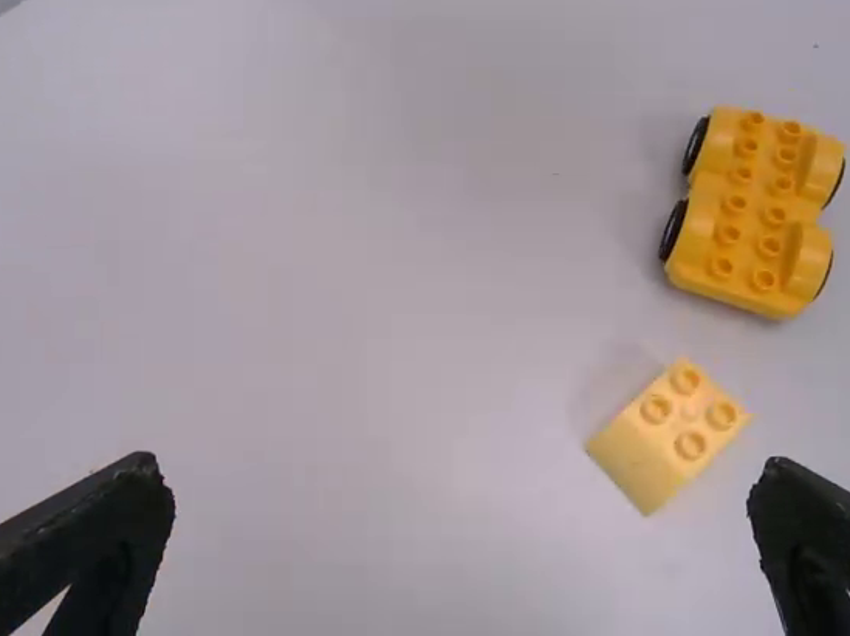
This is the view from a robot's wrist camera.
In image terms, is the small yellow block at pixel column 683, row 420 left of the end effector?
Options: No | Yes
No
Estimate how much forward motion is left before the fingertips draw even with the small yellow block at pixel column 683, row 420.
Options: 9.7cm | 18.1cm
9.7cm
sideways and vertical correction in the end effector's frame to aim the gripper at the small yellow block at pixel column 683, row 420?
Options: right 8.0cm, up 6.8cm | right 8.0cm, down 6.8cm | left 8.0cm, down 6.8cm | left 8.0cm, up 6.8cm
right 8.0cm, down 6.8cm
